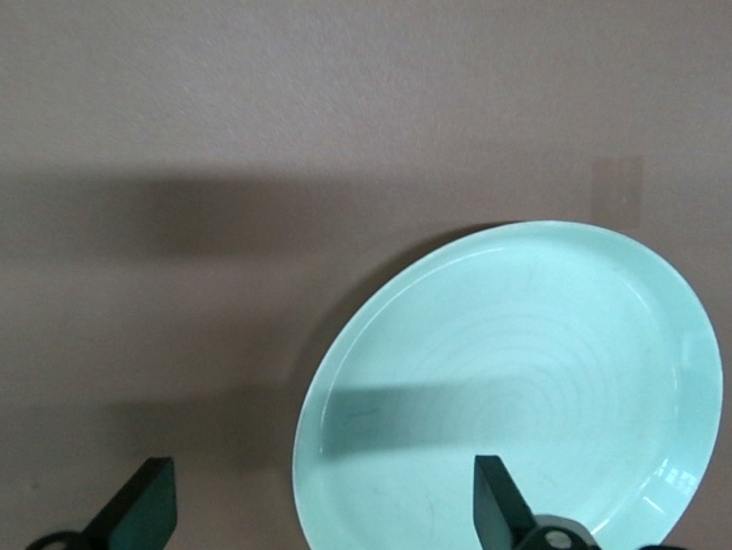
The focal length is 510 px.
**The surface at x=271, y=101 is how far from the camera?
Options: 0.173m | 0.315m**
0.173m

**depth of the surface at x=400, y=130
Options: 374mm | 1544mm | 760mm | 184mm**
184mm

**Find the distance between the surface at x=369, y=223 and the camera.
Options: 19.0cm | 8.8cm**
19.0cm

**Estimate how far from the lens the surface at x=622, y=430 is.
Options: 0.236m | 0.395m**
0.236m

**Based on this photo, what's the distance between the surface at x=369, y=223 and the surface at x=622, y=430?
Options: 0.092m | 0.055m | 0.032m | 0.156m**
0.156m

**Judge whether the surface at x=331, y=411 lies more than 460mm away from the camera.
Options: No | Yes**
No

